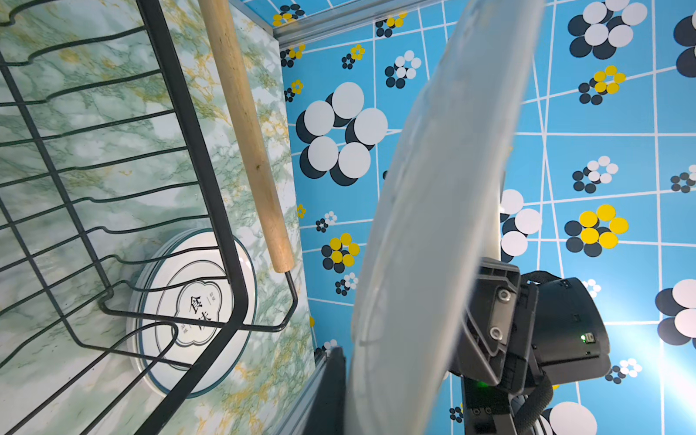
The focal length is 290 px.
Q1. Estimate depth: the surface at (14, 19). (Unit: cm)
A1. 23.3 centimeters.

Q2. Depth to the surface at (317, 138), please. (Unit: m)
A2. 0.690 meters.

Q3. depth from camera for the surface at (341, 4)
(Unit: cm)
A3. 59.6 centimeters.

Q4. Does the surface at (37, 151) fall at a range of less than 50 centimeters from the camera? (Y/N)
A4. Y.

